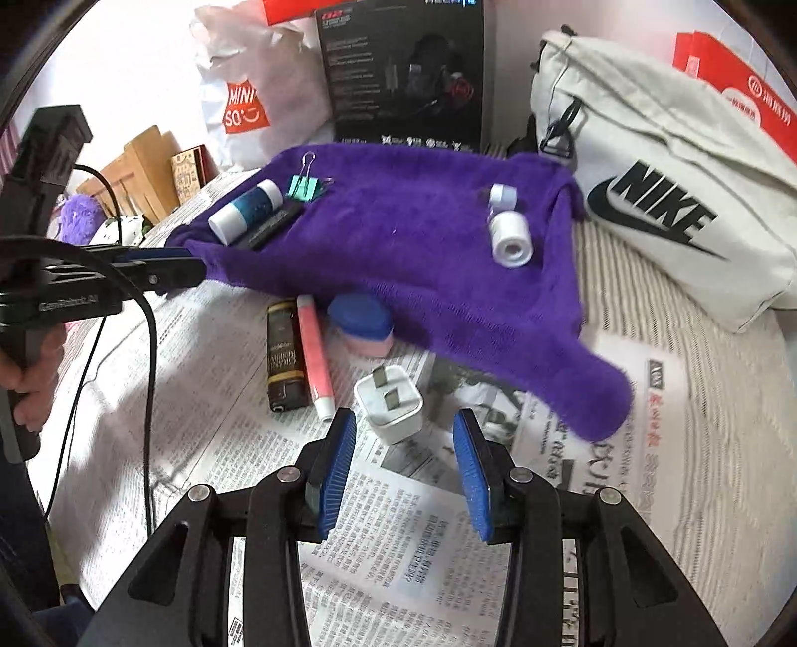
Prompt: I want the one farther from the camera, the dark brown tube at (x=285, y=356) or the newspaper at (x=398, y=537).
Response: dark brown tube

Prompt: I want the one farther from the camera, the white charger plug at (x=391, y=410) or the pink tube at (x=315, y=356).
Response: pink tube

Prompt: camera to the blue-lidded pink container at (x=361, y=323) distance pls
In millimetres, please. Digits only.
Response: 154

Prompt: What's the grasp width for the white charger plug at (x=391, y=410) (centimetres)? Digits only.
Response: 2.7

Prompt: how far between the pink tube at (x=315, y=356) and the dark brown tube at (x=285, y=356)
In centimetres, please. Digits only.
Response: 2.3

